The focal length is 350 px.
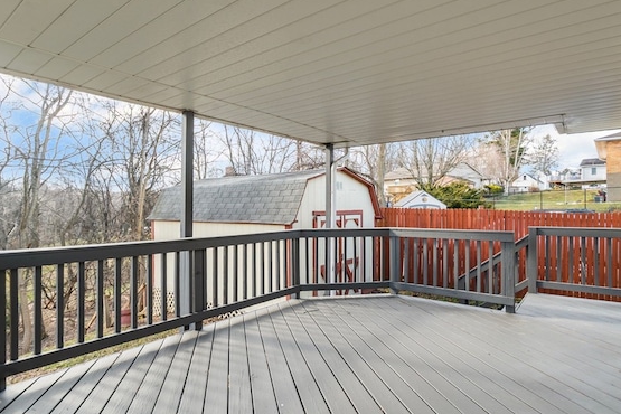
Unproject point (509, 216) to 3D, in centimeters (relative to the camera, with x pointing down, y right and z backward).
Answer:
(18, 380, -664)

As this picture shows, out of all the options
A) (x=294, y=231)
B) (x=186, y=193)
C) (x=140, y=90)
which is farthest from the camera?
(x=294, y=231)

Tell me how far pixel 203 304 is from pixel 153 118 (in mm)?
6257

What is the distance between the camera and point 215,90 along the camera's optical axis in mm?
3008

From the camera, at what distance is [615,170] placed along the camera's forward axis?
44.9 feet

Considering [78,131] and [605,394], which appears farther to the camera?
[78,131]

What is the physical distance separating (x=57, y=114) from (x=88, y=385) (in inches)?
234

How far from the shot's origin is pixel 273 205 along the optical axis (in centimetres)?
714

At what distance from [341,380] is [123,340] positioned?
5.63ft

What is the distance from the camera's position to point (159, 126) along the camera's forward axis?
827 centimetres

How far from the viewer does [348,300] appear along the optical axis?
440cm

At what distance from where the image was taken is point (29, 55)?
2319 mm

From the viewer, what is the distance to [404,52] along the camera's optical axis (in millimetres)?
2258

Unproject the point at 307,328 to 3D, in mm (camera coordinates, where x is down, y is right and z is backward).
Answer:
(1161, -29, -3414)

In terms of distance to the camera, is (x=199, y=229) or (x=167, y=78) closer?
(x=167, y=78)

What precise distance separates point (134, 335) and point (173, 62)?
2.12 m

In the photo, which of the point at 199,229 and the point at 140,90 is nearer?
the point at 140,90

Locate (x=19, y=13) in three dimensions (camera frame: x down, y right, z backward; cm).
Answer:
(-100, -150, -181)

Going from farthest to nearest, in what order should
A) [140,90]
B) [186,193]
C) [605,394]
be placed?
[186,193] > [140,90] > [605,394]

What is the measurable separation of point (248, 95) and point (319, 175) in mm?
4274

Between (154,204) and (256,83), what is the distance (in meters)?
6.52

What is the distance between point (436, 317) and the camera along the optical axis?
369 centimetres

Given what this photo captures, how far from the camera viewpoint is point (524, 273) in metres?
6.09
